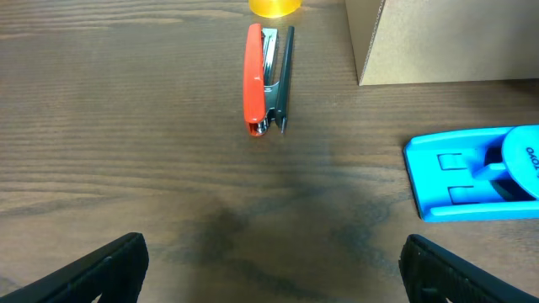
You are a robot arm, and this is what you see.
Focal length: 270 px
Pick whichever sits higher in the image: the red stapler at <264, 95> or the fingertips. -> The red stapler at <264, 95>.
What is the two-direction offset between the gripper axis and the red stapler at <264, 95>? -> Left 0.2 in, up 0.8 in.
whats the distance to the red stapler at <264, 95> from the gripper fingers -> About 5.0 in.
